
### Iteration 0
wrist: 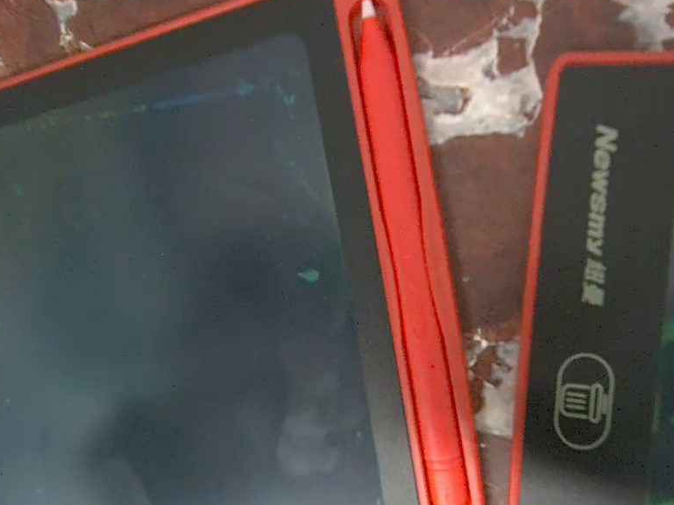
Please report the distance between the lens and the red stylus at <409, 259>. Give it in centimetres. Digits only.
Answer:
14.3
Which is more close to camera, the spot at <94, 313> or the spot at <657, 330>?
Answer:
spot at <657, 330>
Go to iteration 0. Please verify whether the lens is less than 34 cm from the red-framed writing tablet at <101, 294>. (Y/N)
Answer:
Y
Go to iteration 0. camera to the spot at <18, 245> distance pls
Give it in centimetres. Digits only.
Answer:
17.8

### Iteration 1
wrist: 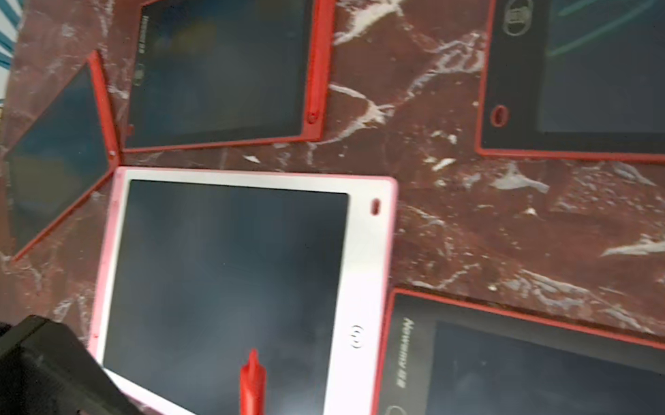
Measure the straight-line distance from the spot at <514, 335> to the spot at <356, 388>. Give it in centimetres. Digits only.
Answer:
9.2
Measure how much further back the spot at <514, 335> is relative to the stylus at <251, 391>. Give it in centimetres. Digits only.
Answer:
17.2
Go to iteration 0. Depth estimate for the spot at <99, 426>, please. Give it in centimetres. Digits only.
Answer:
16.8
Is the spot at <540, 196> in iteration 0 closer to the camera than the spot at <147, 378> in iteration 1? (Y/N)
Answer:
Y
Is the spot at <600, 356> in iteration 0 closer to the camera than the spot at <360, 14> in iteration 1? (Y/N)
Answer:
Y
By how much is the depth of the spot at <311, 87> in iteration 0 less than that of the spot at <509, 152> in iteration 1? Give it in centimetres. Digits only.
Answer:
11.4
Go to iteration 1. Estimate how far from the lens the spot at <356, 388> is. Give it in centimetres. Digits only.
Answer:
28.6
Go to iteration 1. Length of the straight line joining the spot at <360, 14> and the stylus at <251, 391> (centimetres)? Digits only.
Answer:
28.8
